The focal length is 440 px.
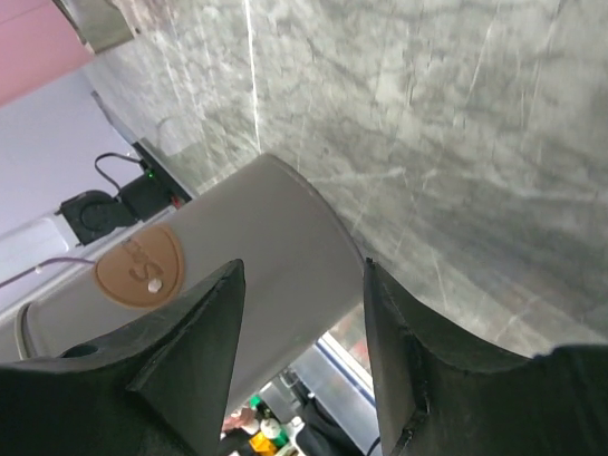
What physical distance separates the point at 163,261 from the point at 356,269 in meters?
0.088

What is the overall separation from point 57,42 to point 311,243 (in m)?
0.391

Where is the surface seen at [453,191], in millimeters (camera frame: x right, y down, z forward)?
(44, -11, 128)

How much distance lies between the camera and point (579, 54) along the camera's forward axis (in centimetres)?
7.4

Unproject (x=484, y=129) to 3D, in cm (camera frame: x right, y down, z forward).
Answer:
(4.3, -2.4, 10.3)

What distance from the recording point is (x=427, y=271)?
0.565 feet

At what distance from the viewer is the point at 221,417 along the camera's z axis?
0.118 metres

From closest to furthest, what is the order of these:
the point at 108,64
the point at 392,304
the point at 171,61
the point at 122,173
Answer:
the point at 392,304, the point at 171,61, the point at 108,64, the point at 122,173

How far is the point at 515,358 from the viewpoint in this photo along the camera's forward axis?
0.071 m

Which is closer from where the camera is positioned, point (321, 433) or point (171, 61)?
point (171, 61)

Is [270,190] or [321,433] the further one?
[321,433]

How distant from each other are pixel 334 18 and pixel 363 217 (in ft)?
0.294

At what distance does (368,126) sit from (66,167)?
0.879 meters

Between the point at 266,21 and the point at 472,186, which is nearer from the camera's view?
the point at 472,186

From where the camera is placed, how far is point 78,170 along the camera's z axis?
886mm

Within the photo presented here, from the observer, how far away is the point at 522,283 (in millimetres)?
128

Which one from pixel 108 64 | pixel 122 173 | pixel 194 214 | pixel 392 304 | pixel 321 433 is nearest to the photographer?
pixel 392 304

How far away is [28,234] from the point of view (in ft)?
1.974

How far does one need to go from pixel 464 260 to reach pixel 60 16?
45.0cm

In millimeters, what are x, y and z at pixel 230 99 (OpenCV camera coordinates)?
(-40, -69, 235)

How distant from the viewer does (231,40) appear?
18.9cm

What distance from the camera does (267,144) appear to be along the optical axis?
0.231m
